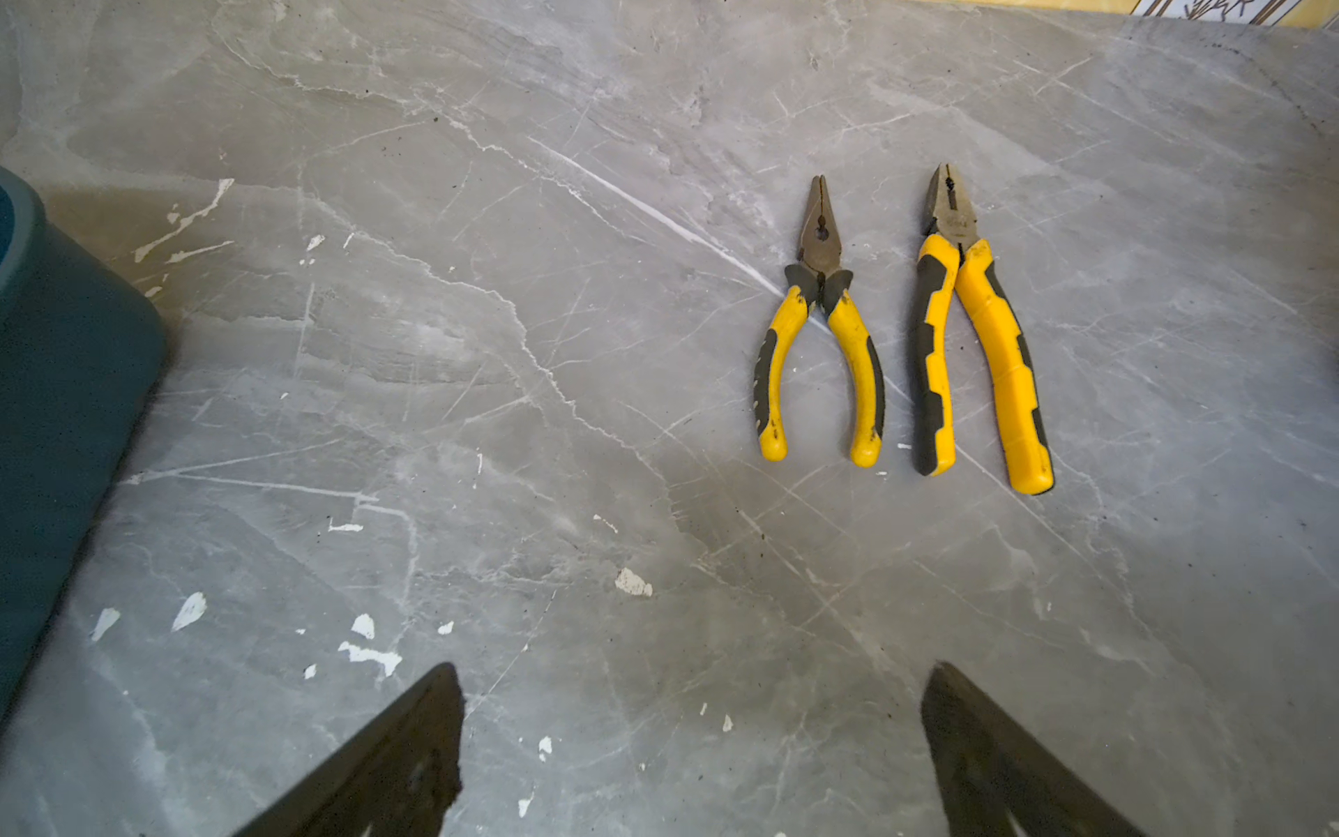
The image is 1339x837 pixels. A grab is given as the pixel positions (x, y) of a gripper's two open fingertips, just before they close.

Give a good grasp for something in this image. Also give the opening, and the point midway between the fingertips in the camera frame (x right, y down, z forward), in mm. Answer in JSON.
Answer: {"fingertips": [[757, 296], [872, 309]], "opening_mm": 59, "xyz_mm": [67, -56, 241]}

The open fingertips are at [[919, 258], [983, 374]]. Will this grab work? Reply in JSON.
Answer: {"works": false, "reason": "too_narrow"}

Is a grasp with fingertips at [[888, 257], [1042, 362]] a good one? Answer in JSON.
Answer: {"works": true}

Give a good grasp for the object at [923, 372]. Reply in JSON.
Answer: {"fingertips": [[874, 308], [1029, 323]]}

